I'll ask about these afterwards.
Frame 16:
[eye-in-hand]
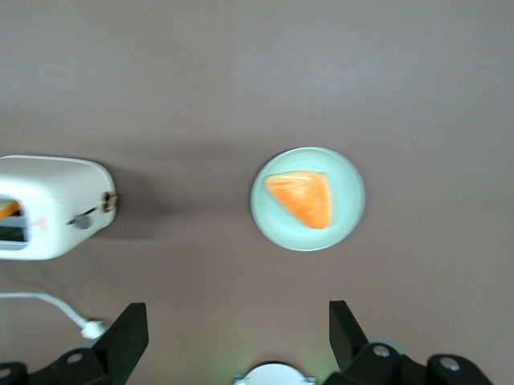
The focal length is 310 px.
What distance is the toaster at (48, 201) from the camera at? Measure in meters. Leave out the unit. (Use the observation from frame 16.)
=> 0.438
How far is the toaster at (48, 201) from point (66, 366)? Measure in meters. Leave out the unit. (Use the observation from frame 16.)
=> 0.428
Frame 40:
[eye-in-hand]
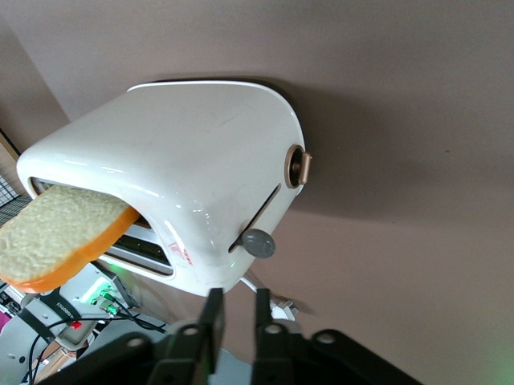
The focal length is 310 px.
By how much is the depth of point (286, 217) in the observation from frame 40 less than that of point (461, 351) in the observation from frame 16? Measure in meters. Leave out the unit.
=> 0.286
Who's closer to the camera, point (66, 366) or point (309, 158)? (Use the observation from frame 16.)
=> point (66, 366)
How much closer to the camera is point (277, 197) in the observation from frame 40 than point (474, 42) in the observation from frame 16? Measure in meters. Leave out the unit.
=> 0.250
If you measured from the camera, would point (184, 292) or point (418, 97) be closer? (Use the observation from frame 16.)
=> point (418, 97)
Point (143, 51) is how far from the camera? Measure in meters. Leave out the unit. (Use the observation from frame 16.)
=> 0.529
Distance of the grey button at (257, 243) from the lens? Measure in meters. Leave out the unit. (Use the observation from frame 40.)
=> 0.204
